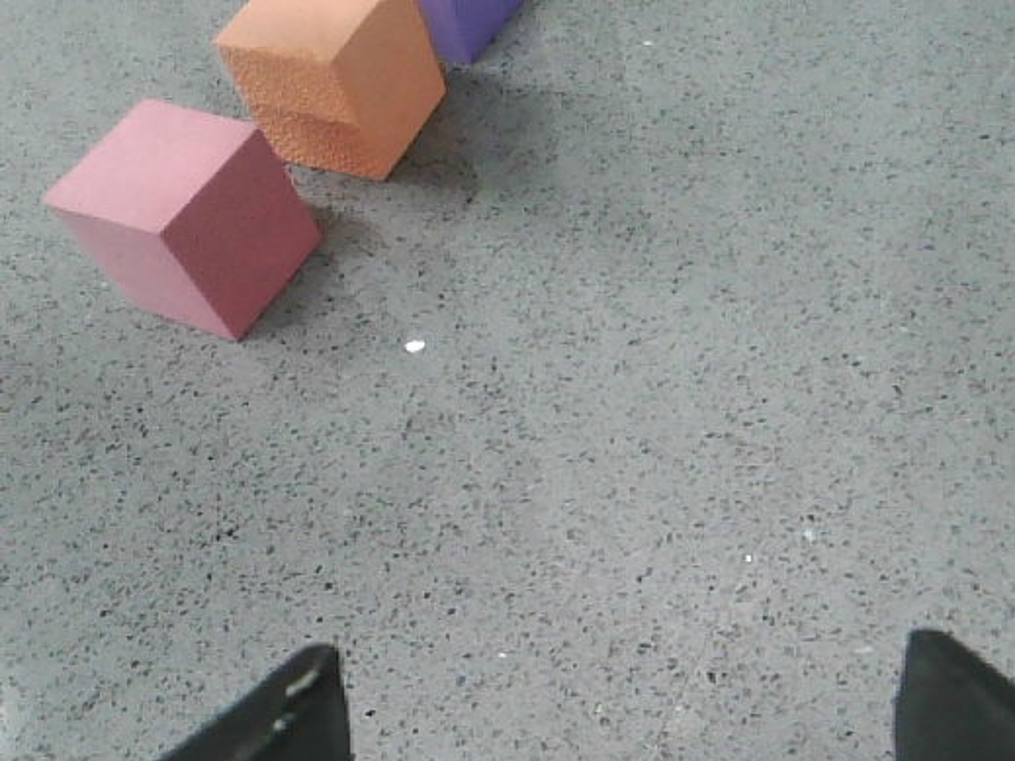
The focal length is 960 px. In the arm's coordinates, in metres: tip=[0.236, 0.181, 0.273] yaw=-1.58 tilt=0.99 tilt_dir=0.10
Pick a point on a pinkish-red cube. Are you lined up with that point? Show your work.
Pinkish-red cube: at (184, 218)
Going straight down, the gripper lands: below the image
Offset right in the image ≈ -0.173 m
Offset up in the image ≈ 0.224 m
Image right, in the arm's axes = (cos(yaw), sin(yaw)) = (cos(-1.58), sin(-1.58)) = (-0.009, -1.000)
Image up, in the arm's axes = (-sin(yaw), cos(yaw)) = (1.000, -0.009)
Move = offset right × image right + offset up × image up = -0.173 × (-0.009, -1.000) + 0.224 × (1.000, -0.009) = (0.226, 0.171) m
New position = tip + move = (0.236, 0.181) + (0.226, 0.171) = (0.462, 0.352) m
Distance to move = √(0.226² + 0.171²) = 0.283 m
Lined up (within 0.02 m)? 0.283 ≥ 0.02, so no
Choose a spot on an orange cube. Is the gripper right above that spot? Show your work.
Orange cube: at (339, 81)
Going straight down, the gripper lands: below the image
Offset right in the image ≈ -0.130 m
Offset up in the image ≈ 0.298 m
Image right, in the arm's axes = (cos(yaw), sin(yaw)) = (cos(-1.58), sin(-1.58)) = (-0.009, -1.000)
Image up, in the arm's axes = (-sin(yaw), cos(yaw)) = (1.000, -0.009)
Move = offset right × image right + offset up × image up = -0.130 × (-0.009, -1.000) + 0.298 × (1.000, -0.009) = (0.299, 0.127) m
New position = tip + move = (0.236, 0.181) + (0.299, 0.127) = (0.535, 0.308) m
Distance to move = √(0.299² + 0.127²) = 0.325 m
Lined up (within 0.02 m)? 0.325 ≥ 0.02, so no
